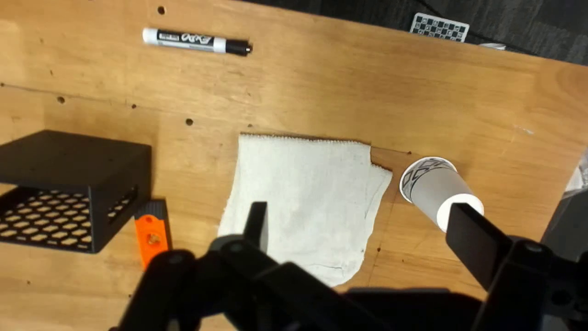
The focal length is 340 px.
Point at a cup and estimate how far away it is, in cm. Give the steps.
Location: (433, 193)
Endpoints: (420, 210), (462, 178)
Size in pixels = sqrt((462 - 420)**2 + (210 - 178)**2) = 53 px
Actual size ~ 6.2 cm
Distance from the camera = focal length * actual size / size in pixels = 340 * 6.2 / 53 = 39.8 cm
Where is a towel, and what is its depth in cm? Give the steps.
Location: (306, 202)
Endpoints: (234, 175), (373, 224)
Size in pixels = sqrt((373 - 234)**2 + (224 - 175)**2) = 147 px
Actual size ~ 20.8 cm
Distance from the camera = focal length * actual size / size in pixels = 340 * 20.8 / 147 = 48.1 cm
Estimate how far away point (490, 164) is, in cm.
45.5
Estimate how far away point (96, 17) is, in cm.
38.7
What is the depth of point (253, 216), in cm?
14.0
